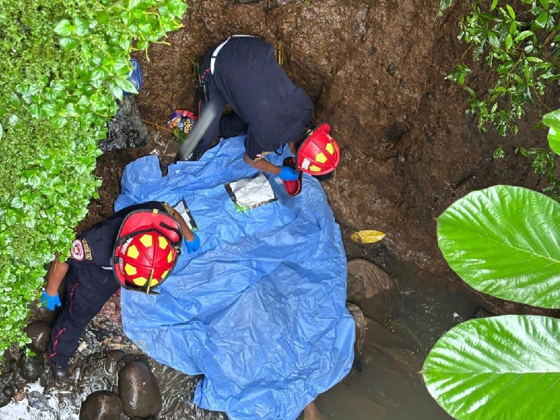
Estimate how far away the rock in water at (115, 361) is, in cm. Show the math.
Endpoints: (119, 349), (108, 373)
True size ≈ 20.6 cm
Size in the image = sqrt((119 - 108)^2 + (373 - 349)^2) = 26 px
Focal length ≈ 430 px
Depth = focal length * true size / size in the image = 430 * 20.6 / 26 = 340.7 cm
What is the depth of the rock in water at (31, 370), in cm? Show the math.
Endpoints: (34, 354), (34, 382)
True size ≈ 20.8 cm
Size in the image = 382 - 354 = 28 px
Depth = focal length * true size / size in the image = 430 * 20.8 / 28 = 319.4 cm
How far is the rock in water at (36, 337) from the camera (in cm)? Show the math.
Endpoints: (37, 321), (37, 352)
True size ≈ 23.1 cm
Size in the image = 352 - 321 = 31 px
Depth = focal length * true size / size in the image = 430 * 23.1 / 31 = 320.4 cm
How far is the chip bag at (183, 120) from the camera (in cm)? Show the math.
Endpoints: (191, 111), (179, 132)
True size ≈ 19.4 cm
Size in the image = sqrt((191 - 179)^2 + (132 - 111)^2) = 24 px
Depth = focal length * true size / size in the image = 430 * 19.4 / 24 = 347.6 cm
